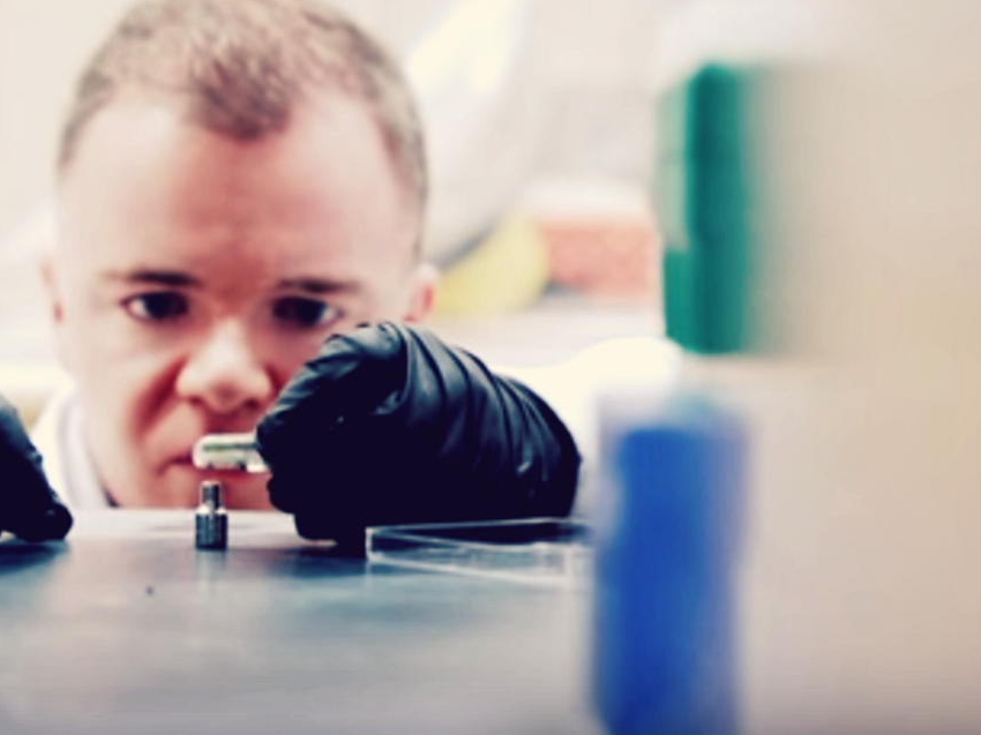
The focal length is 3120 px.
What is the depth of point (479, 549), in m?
0.838
